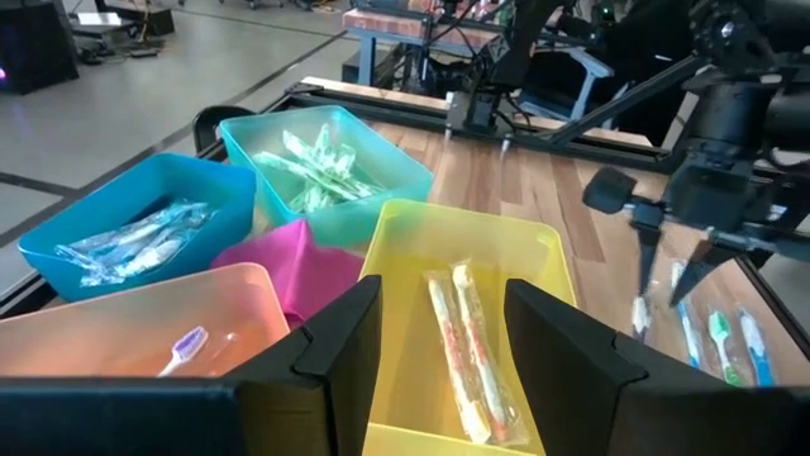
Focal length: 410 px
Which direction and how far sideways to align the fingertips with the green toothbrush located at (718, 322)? 31 centimeters to the right
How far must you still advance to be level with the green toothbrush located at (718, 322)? 27 centimeters
